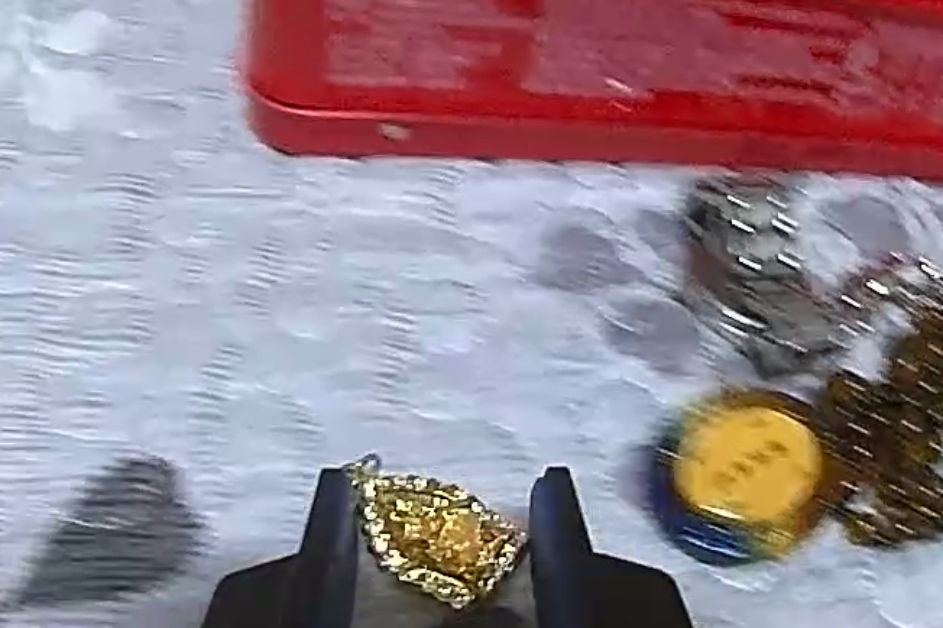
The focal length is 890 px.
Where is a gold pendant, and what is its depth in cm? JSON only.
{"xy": [430, 530], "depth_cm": 13.1}
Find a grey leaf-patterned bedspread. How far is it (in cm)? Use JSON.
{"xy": [5, 348], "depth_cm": 15.0}
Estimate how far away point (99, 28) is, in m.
0.228
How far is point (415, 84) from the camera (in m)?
0.190
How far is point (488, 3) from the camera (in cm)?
17.7
